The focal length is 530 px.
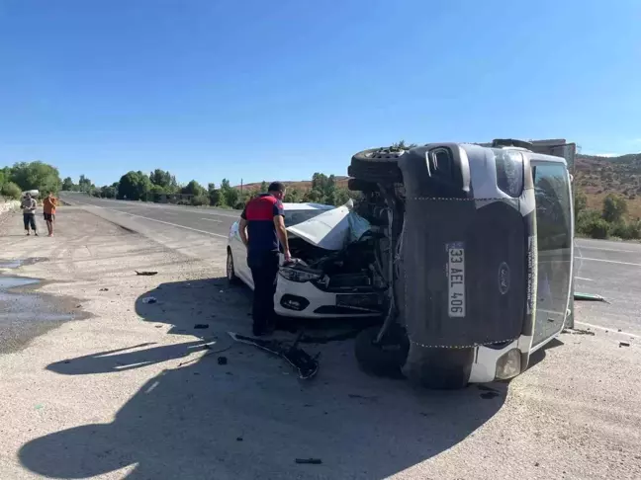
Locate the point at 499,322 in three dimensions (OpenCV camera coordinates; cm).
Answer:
(125, 58, 371)

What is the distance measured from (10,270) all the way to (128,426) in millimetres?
9552

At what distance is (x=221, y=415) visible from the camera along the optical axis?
4094 mm

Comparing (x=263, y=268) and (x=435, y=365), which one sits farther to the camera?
(x=263, y=268)

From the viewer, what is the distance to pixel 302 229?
6.97 meters

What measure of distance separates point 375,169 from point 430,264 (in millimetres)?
1267

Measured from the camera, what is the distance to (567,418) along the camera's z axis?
13.4 ft

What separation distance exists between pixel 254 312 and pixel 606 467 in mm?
3905

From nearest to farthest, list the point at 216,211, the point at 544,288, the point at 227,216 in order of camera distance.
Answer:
the point at 544,288
the point at 227,216
the point at 216,211

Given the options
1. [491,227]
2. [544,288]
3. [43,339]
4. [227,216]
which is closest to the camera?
[491,227]

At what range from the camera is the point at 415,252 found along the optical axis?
3.74 metres

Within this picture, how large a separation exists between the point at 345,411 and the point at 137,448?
157cm

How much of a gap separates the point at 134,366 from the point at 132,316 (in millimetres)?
2233

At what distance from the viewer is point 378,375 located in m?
4.94

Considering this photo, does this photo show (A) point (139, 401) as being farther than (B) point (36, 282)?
No

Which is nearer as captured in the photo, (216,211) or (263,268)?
(263,268)

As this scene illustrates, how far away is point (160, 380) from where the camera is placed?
4.79 meters

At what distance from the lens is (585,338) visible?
20.5 ft

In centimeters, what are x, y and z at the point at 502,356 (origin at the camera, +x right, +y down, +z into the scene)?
(133, 85, 388)

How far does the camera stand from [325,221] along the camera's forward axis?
7.22m

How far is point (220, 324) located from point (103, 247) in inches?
447

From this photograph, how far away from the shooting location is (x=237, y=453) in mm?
3518

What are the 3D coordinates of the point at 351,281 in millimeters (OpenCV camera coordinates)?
(363, 489, 6168)
